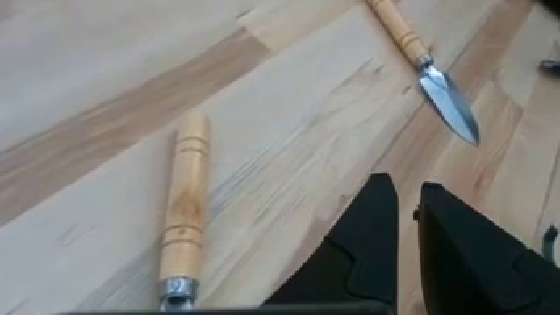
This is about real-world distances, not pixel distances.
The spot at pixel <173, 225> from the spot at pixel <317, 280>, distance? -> Approx. 18.6 cm
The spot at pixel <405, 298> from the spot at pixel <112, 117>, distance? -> Approx. 18.1 cm
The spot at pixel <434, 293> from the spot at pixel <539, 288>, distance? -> Approx. 2.5 cm
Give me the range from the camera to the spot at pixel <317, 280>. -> Approx. 6.6 cm
